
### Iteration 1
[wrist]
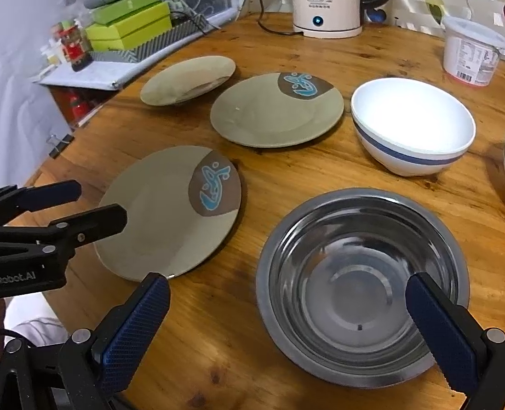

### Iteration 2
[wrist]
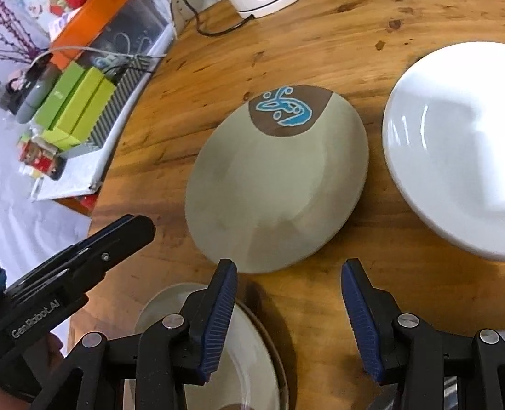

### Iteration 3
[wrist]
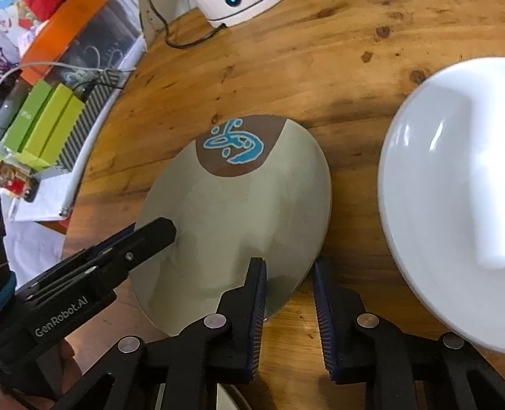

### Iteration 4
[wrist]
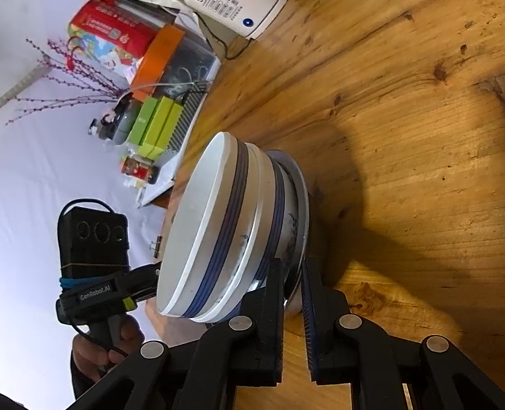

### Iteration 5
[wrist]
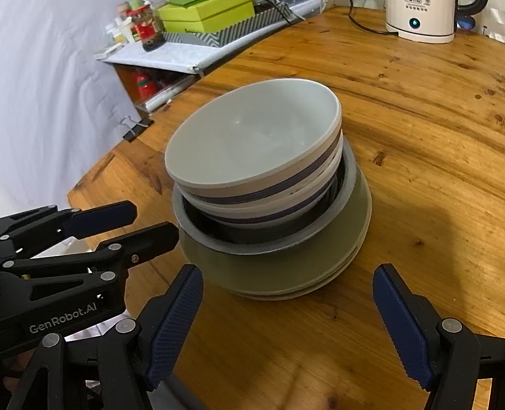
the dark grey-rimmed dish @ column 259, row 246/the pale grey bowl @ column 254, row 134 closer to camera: dark grey-rimmed dish
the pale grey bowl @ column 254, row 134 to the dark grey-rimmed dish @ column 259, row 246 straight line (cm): 7.9
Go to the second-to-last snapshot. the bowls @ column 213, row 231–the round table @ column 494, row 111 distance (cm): 13.8
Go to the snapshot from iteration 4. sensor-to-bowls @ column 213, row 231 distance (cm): 10.9
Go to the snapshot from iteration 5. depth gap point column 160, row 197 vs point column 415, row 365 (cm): 23.2
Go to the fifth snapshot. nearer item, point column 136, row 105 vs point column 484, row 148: point column 484, row 148
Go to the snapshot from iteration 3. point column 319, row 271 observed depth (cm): 10.7
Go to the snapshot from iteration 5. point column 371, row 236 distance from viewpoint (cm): 20.6
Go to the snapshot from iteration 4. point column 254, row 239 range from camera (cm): 11.5
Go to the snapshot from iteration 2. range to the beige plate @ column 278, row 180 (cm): 20.3
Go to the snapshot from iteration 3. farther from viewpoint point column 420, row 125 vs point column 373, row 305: point column 373, row 305
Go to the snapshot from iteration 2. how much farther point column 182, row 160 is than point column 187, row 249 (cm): 5.4
